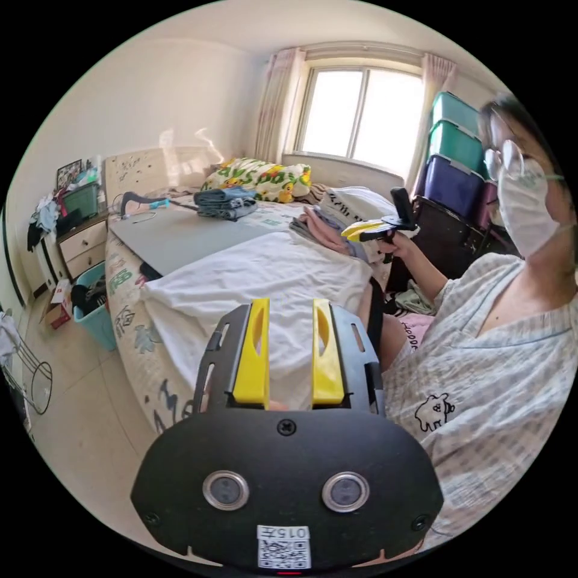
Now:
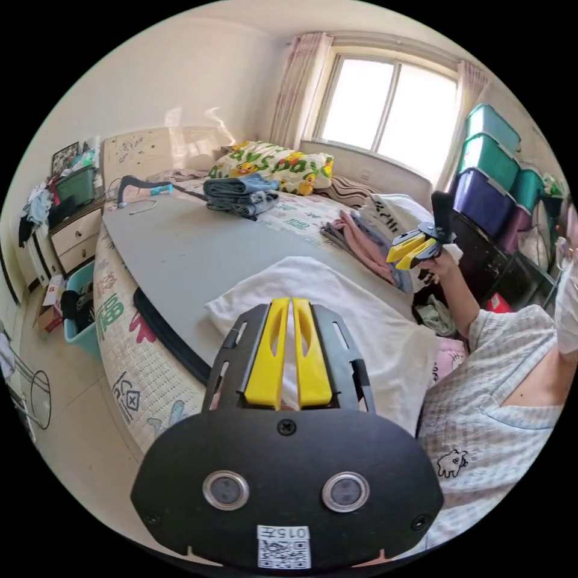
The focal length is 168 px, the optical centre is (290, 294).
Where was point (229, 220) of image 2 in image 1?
[215, 223]
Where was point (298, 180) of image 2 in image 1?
[278, 189]
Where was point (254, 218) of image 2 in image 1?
[235, 220]
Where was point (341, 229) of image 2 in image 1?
[304, 221]
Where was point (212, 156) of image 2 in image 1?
[203, 174]
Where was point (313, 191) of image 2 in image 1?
[294, 199]
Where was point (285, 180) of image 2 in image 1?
[267, 191]
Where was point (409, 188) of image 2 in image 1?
[382, 186]
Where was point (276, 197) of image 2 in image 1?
[254, 203]
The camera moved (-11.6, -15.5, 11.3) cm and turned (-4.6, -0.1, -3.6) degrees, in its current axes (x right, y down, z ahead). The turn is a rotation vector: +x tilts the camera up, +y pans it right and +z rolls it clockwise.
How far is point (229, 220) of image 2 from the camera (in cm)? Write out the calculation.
Same point in image 1: (215, 223)
Lens distortion: too large to triangulate
Estimated depth ≈ 65.6 cm
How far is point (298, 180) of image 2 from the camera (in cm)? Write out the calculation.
Same point in image 1: (278, 189)
Lens distortion: too large to triangulate
Estimated depth ≈ 126.7 cm
